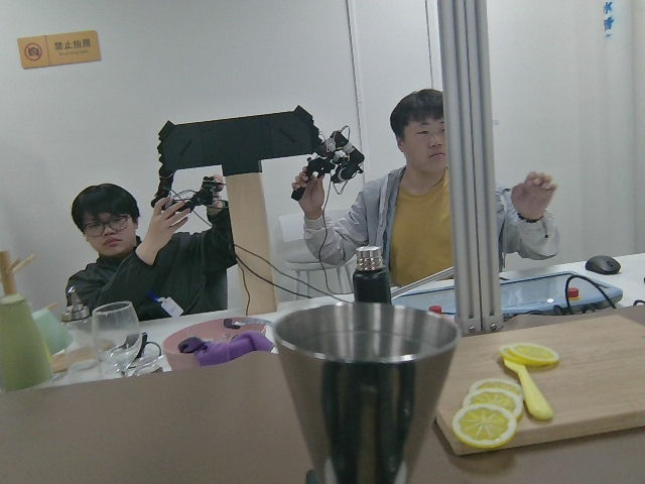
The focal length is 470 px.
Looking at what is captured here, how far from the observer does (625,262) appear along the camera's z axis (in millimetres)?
1387

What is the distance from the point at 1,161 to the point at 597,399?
113.05 inches

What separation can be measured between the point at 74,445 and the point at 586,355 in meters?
0.615

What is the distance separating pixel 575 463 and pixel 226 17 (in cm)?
258.4

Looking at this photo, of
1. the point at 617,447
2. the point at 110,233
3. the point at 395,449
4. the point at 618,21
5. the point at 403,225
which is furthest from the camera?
the point at 618,21

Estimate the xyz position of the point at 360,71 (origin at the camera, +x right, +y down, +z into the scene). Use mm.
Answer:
(201, -938, 2535)

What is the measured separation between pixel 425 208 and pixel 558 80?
165.2 centimetres

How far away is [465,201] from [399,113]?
82.8 centimetres

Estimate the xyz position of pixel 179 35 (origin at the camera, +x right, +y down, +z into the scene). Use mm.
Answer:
(-751, -1096, 2458)

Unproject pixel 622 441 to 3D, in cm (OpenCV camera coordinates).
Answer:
(27.4, 18.0, 42.7)

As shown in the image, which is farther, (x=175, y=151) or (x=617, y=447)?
(x=175, y=151)

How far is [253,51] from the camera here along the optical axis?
249.6 centimetres

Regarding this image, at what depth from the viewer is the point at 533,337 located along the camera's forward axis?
64.0cm

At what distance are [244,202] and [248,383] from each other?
724mm

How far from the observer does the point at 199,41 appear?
8.101 feet

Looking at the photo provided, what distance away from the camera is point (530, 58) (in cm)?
257.7

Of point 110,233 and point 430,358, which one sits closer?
point 430,358

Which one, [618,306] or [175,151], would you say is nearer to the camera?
[618,306]

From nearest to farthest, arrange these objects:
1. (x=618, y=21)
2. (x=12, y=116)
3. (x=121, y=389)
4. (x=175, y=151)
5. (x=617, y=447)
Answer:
1. (x=617, y=447)
2. (x=121, y=389)
3. (x=175, y=151)
4. (x=618, y=21)
5. (x=12, y=116)

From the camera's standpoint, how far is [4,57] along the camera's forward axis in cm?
240.4

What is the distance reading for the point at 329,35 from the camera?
2.507 m

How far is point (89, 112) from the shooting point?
2.471 meters

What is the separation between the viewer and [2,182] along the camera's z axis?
2.480 m
